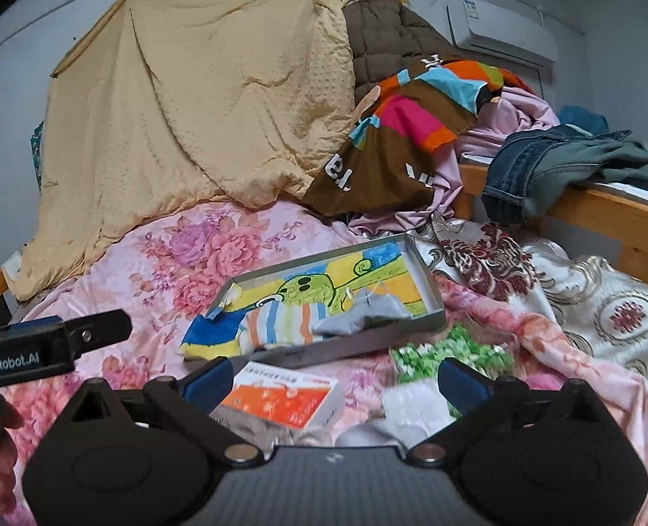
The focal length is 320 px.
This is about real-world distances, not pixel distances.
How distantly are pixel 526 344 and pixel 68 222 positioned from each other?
118.6 centimetres

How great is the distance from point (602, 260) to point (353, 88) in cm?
73.7

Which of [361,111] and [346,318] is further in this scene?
[361,111]

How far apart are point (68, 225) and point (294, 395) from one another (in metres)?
0.965

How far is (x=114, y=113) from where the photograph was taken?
81.0cm

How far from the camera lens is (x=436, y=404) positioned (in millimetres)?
231

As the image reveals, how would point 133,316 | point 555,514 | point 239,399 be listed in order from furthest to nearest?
point 133,316
point 239,399
point 555,514

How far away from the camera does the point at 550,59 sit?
4.253 feet

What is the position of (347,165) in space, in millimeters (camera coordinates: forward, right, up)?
(762, 56, 239)

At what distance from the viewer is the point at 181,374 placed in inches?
16.17

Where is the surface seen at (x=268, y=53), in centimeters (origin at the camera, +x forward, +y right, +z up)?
(95.6, -20.3, 75.3)

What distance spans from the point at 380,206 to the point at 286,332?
1.129ft

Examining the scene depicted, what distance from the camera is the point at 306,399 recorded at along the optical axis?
0.297 m

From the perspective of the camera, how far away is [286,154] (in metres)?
0.885

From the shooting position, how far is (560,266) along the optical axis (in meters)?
0.310

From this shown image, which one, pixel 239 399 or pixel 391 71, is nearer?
pixel 239 399

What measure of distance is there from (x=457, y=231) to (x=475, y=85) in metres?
0.312

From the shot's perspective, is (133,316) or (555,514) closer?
(555,514)

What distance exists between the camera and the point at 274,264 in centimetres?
67.0

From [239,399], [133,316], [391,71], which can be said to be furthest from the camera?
[391,71]

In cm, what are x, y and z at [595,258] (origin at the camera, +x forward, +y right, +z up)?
(28.6, 33.0, 1.2)

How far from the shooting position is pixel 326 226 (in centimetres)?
71.4

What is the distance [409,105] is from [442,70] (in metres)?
0.143
